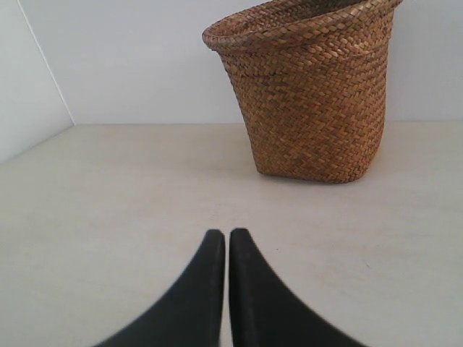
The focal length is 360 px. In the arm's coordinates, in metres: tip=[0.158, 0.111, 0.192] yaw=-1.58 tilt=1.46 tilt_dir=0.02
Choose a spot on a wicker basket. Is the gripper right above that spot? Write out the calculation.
Wicker basket: pixel (310, 95)
Spot straight below the gripper: below the picture
Error right in the picture: about 0.089 m
Error up in the picture: about 0.330 m
Picture right, in the arm's axes = (cos(yaw), sin(yaw)) = (cos(-1.58), sin(-1.58)) = (-0.009, -1.000)
Picture up, in the arm's axes = (-sin(yaw), cos(yaw)) = (1.000, -0.009)
Move = error right * picture right + error up * picture up = 0.089 * (-0.009, -1.000) + 0.330 * (1.000, -0.009) = (0.329, -0.092) m
New position = tip + move = (0.158, 0.111) + (0.329, -0.092) = (0.487, 0.019) m
Length of the move = sqrt(0.329^2 + (-0.092)^2) = 0.342 m
Lined up (within 0.02 m)? 0.342 >= 0.02, so no
